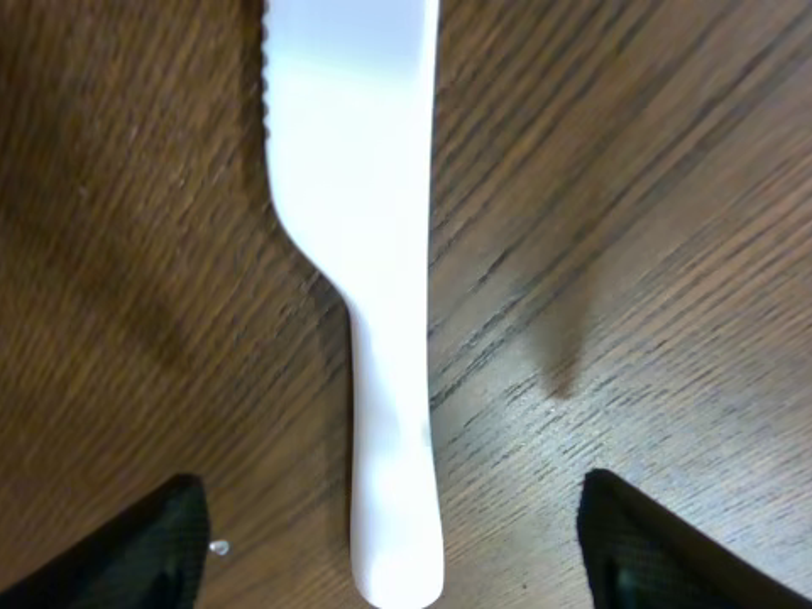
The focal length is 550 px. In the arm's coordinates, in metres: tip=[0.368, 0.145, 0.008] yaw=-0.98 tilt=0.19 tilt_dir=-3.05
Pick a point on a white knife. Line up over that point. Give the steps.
White knife: at (349, 48)
Spot straight below the gripper: (399, 437)
Error right in the picture ~ -0.007 m
Error up in the picture ~ 0.070 m
Picture right, in the arm's axes = (cos(yaw), sin(yaw)) = (cos(-0.98), sin(-0.98)) = (0.557, -0.830)
Picture up, in the arm's axes = (-sin(yaw), cos(yaw)) = (0.830, 0.557)
Move = error right * picture right + error up * picture up = -0.007 * (0.557, -0.830) + 0.070 * (0.830, 0.557) = (0.054, 0.045) m
Target = tip + move = (0.368, 0.145) + (0.054, 0.045) = (0.422, 0.190) m
Distance to move = sqrt(0.054**2 + 0.045**2) = 0.070 m
Lined up already (within 0.02 m)? 0.070 >= 0.02, so no
